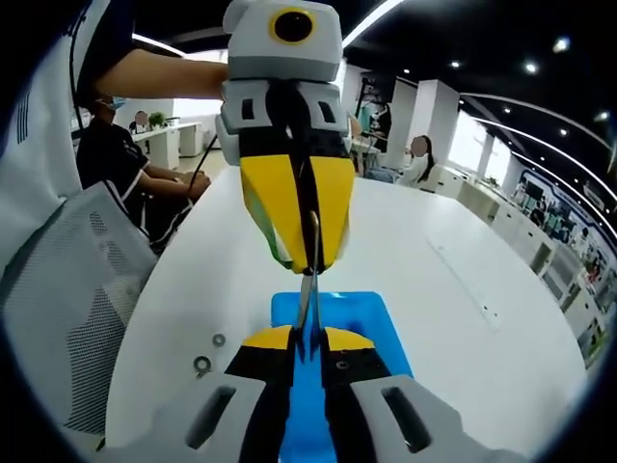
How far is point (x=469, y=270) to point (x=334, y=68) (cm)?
50.0

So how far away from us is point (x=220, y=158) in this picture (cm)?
352.1

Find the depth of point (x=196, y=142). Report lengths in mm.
3381

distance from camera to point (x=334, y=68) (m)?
0.106

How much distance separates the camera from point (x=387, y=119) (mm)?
2420

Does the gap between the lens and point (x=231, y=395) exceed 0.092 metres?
no

